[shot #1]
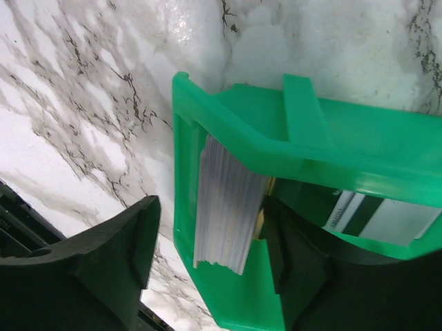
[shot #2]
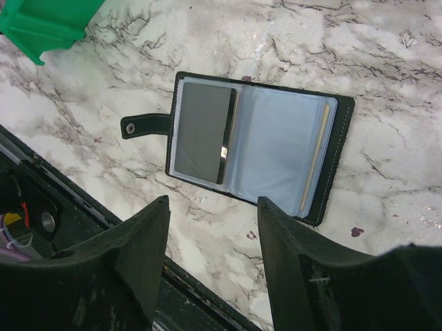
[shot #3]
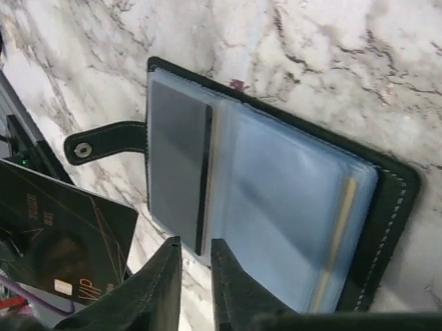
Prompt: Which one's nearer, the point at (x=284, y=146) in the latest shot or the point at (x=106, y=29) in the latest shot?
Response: The point at (x=284, y=146) in the latest shot.

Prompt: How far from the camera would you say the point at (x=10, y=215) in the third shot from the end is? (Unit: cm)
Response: 25.7cm.

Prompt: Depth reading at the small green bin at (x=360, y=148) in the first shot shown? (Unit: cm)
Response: 10.1cm.

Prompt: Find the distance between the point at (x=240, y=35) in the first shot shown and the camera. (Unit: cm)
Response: 13.3cm.

